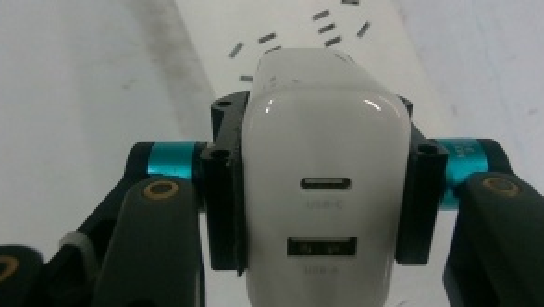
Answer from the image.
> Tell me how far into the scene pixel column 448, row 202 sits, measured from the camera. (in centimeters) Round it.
9cm
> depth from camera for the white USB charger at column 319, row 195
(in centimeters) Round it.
8cm
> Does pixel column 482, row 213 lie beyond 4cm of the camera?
Yes
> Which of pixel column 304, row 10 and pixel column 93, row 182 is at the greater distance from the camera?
Pixel column 93, row 182
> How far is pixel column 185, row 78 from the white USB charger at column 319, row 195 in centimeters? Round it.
14cm
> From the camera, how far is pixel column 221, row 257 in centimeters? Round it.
9cm
